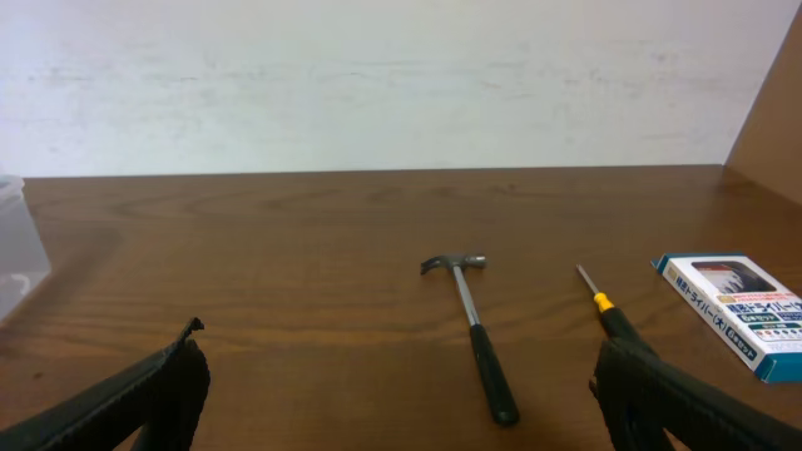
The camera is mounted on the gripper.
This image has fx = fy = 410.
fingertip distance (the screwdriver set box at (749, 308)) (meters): 0.37
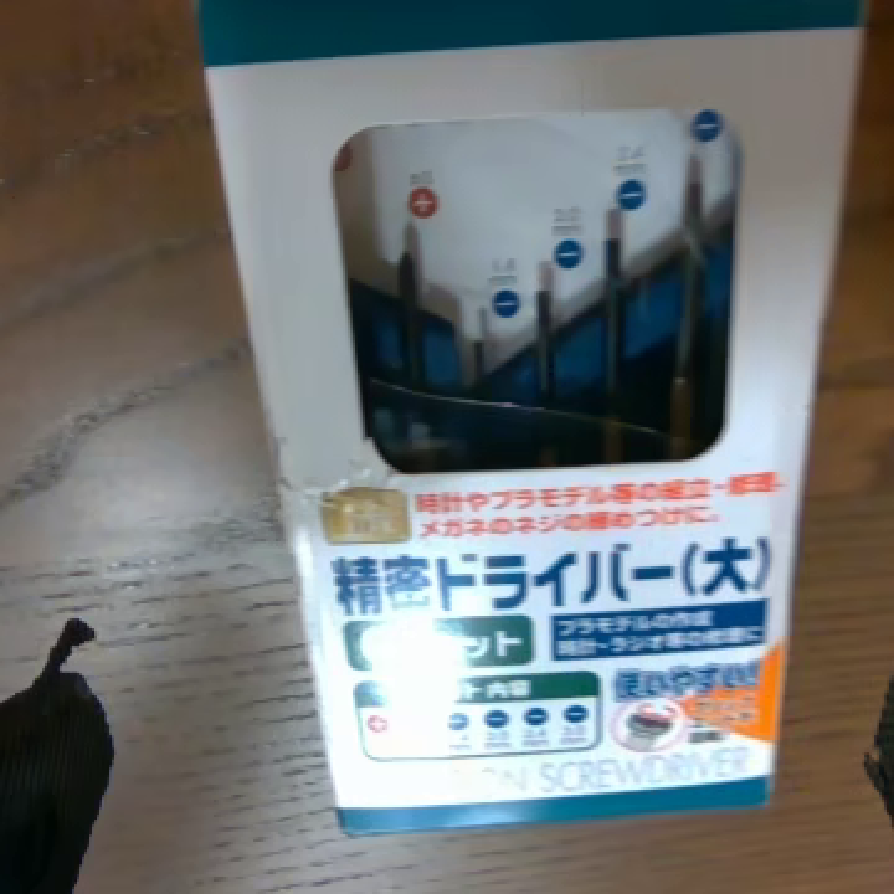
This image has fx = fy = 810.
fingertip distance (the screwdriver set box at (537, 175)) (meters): 0.07
